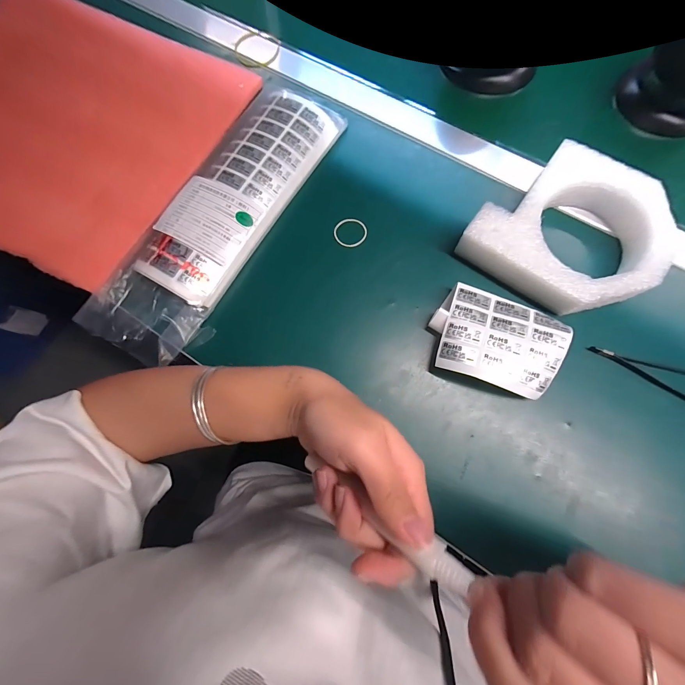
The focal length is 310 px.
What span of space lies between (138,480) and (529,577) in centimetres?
26.0

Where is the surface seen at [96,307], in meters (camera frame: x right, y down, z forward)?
(-0.255, -0.036, 0.317)

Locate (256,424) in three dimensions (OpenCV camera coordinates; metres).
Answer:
(-0.061, 0.058, 0.217)

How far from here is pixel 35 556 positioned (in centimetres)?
15.7

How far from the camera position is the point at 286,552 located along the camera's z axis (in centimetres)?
21.7

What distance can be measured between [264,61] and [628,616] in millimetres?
579

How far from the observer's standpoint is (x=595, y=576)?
0.342ft

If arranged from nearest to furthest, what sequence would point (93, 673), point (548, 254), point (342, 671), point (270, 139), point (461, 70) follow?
point (93, 673)
point (342, 671)
point (548, 254)
point (270, 139)
point (461, 70)

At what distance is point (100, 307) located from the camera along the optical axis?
320 mm

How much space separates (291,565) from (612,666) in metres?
0.176

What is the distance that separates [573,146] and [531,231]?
105mm

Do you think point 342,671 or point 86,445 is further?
point 86,445

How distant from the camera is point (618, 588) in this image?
0.328ft

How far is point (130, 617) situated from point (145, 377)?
0.495ft

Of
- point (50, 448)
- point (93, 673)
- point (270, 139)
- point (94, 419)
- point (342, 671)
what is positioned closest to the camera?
point (93, 673)

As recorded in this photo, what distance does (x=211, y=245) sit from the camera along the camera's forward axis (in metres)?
0.311

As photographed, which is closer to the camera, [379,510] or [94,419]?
[379,510]

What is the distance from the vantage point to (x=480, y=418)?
28.5 centimetres

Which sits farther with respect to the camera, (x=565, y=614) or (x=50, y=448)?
(x=50, y=448)

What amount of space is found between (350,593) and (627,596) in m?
0.168

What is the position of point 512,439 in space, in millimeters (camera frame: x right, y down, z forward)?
(157, 89, 282)

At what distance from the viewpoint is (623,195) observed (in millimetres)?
289

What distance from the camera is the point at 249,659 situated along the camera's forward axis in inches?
6.26
